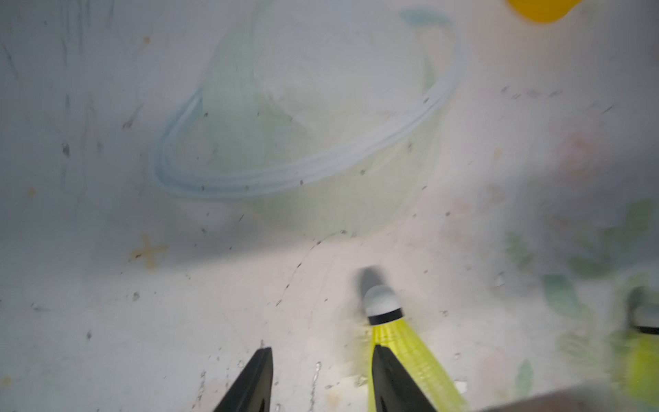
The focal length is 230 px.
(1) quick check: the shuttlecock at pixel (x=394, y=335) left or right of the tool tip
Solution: right
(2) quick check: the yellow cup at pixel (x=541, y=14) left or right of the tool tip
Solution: right
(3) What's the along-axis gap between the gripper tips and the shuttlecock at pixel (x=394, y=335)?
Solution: approx. 0.067 m
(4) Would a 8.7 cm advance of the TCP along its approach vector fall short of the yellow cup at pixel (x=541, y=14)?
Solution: yes
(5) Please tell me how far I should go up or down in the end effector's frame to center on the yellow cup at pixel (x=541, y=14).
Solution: up 0.148 m
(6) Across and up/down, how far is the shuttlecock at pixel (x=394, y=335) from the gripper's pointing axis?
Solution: right 0.060 m and down 0.077 m
